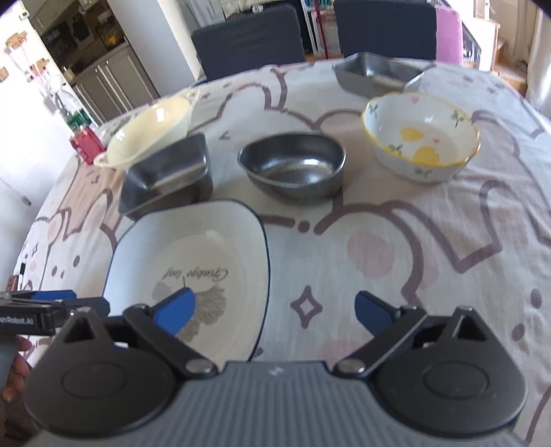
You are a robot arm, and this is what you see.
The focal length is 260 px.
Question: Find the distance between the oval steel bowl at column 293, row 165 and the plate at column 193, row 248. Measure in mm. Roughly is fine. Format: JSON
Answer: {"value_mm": 147}

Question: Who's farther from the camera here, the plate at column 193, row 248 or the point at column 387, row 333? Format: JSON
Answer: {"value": "plate at column 193, row 248"}

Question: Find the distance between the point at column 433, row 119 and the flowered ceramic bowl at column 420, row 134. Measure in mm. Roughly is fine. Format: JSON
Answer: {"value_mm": 35}

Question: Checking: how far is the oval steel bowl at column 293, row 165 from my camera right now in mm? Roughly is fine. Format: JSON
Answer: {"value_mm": 290}

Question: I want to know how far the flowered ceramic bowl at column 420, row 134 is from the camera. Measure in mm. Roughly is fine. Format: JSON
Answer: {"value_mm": 275}

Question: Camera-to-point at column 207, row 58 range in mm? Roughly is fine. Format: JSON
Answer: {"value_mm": 765}

